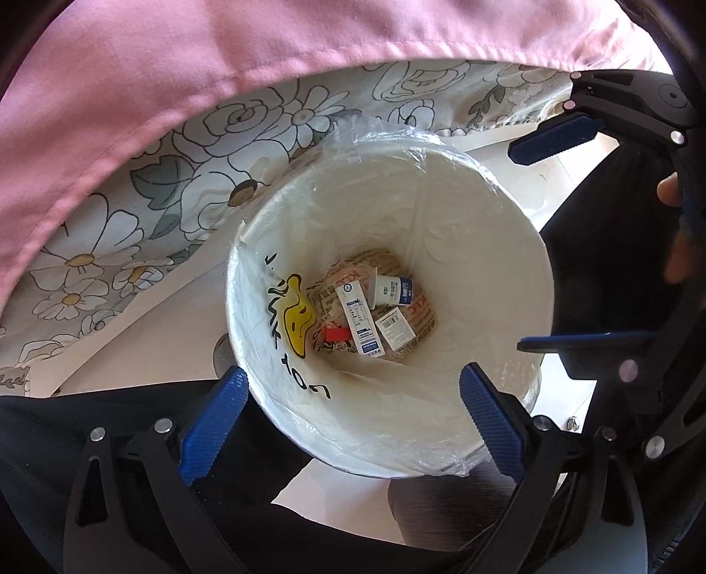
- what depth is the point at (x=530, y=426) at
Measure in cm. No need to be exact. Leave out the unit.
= 6
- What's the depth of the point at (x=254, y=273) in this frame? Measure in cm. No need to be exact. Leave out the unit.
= 19
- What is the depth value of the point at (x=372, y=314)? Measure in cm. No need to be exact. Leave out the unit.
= 41
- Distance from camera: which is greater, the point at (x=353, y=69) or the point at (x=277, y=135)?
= point at (x=277, y=135)
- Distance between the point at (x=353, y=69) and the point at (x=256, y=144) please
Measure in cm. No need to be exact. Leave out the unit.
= 7
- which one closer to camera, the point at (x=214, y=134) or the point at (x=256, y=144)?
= point at (x=214, y=134)
